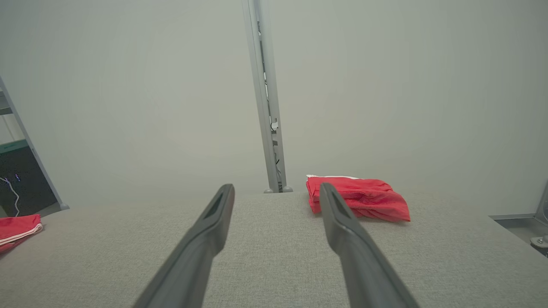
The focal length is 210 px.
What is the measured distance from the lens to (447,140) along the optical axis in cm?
68.6

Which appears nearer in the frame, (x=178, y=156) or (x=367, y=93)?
(x=367, y=93)

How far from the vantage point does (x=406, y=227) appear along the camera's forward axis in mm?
327

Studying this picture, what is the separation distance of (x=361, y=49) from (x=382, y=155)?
0.35 meters

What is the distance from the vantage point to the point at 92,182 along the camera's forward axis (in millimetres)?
879

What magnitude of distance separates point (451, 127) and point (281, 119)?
1.832 feet

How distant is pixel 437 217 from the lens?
346 millimetres

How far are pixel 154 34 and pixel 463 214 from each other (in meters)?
0.92

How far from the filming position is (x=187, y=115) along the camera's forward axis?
2.417 feet

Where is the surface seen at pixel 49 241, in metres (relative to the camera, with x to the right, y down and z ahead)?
(-0.451, 0.140, 0.403)

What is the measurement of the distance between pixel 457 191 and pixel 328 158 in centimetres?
48.5

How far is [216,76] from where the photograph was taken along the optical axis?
0.68m

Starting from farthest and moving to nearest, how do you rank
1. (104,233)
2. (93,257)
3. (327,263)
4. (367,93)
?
(367,93), (104,233), (93,257), (327,263)

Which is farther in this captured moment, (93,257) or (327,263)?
(93,257)

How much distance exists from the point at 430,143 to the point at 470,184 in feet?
0.76

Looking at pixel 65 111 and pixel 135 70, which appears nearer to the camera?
pixel 135 70

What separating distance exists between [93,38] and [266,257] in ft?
2.92

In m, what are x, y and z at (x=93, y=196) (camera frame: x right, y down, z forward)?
(-0.790, 0.113, 0.908)

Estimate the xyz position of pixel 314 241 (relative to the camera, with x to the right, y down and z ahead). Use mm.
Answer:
(62, 105, 313)

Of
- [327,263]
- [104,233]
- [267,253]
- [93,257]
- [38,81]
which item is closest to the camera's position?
[327,263]

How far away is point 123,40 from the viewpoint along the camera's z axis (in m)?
0.66

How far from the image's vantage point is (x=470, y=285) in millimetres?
223

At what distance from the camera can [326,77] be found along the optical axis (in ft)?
2.16
